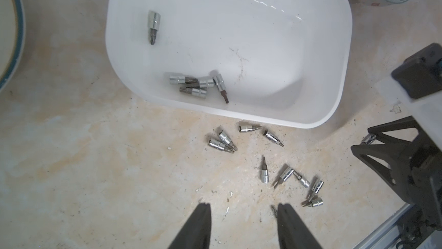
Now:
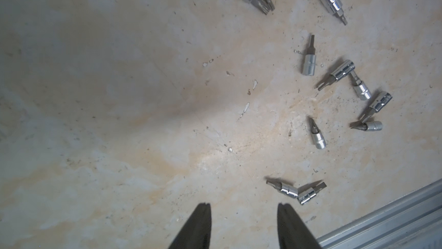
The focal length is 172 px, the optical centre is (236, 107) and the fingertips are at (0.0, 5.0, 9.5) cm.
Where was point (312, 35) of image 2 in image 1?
[263, 156]
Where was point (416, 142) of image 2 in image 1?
[352, 203]
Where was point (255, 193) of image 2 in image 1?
out of view
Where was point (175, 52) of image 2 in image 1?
[177, 187]
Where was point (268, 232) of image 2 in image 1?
out of view
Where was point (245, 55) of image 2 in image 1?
[222, 178]
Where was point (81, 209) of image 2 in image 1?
out of view
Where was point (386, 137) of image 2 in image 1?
[330, 205]
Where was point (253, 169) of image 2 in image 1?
out of view
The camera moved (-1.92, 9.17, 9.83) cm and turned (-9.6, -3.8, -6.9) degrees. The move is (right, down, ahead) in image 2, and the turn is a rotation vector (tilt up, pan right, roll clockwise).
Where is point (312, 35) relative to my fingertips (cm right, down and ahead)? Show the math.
Match in image 1: (263, 156)
Lens distortion: small, but non-square pixels can throw off triangulation
Depth ≈ 15.8 cm
Right of the camera ≈ 7.0 cm
Down from the camera ≈ -6.2 cm
Offset = (right, down, depth) − fingertips = (7.0, -6.2, 15.8) − (0.0, 5.0, 9.5) = (7.0, -11.2, 6.3) cm
Between the fingers? no
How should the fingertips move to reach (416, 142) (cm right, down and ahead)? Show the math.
Match in image 1: (352, 203)
Lens distortion: small
With the camera's turn undone = (352, 203) rotated by (9.6, 3.8, 6.9) degrees = (348, 184)
Shift in x = 348 − 416 = -68 px
Pixels from centre = 348 − 236 = 112 px
Depth = (focal length × move right − pixels from centre × move ahead) ÷ shift = (172 × (-1.92) − 112 × 9.83) ÷ (-68) = (-330.24 − 1100.96) ÷ (-68) = -1431.2 ÷ (-68) = 21.0 cm
Right of the camera ≈ 21.9 cm
Down from the camera ≈ 3.9 cm
Offset = (right, down, depth) − fingertips = (21.9, 3.9, 21.0) − (0.0, 5.0, 9.5) = (21.9, -1.1, 11.5) cm
Between the fingers? no
